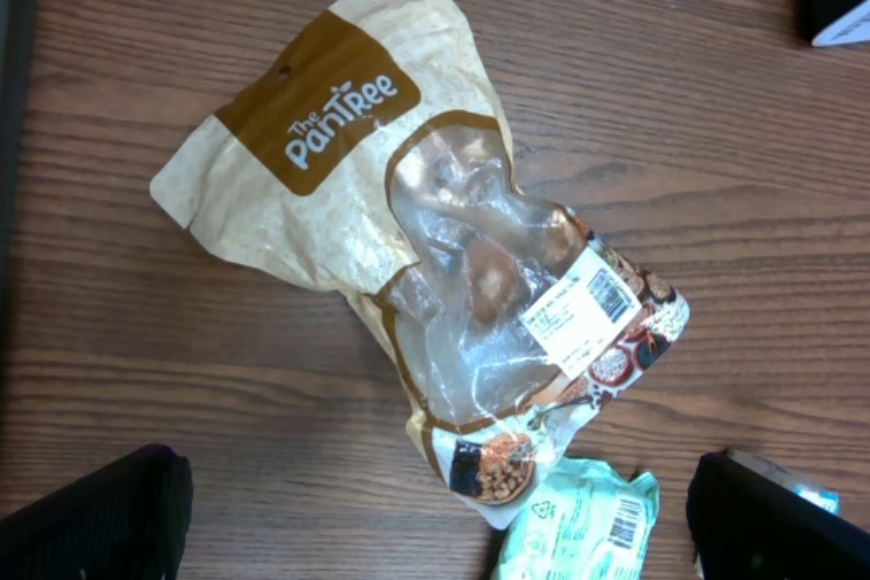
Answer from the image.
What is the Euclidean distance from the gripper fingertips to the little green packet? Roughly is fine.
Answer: I estimate 20cm.
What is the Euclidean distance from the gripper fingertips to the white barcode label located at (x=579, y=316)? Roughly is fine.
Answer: I estimate 15cm.
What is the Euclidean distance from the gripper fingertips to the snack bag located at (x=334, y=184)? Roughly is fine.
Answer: I estimate 13cm.
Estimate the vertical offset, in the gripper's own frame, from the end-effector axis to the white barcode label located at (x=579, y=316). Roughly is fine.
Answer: It's 4cm down.
